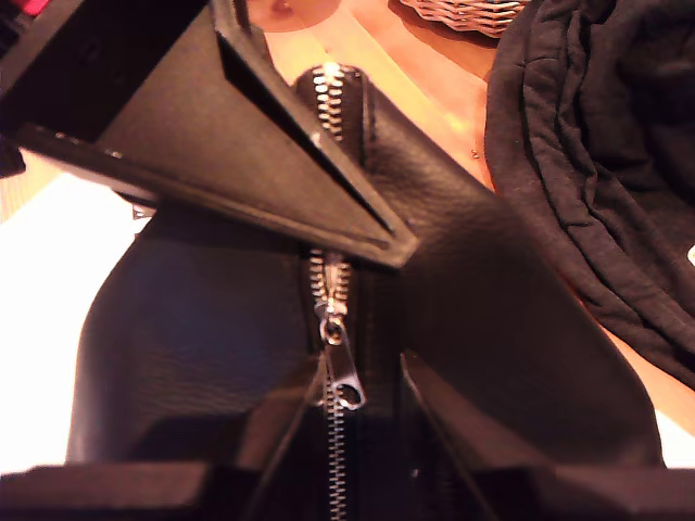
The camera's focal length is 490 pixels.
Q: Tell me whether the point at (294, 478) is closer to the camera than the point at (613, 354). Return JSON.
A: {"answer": true}
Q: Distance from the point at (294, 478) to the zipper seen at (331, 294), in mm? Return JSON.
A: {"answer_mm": 40}
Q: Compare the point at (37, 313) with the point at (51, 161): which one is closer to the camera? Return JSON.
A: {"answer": "point at (51, 161)"}
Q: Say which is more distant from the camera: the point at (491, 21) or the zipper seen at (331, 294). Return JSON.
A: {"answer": "point at (491, 21)"}
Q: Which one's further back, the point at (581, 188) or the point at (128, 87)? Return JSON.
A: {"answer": "point at (581, 188)"}
